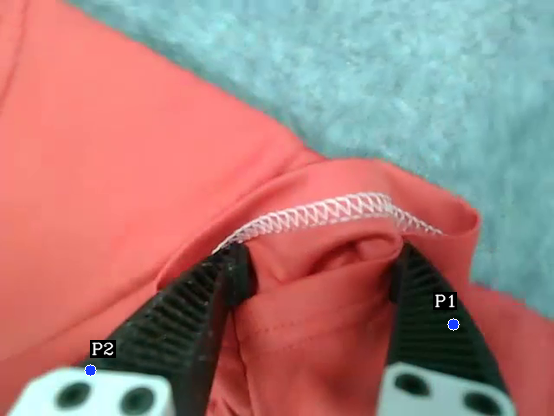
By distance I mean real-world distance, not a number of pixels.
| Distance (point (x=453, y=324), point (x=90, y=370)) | 0.078 meters |
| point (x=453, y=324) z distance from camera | 0.089 meters |
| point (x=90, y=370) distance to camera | 0.080 meters |
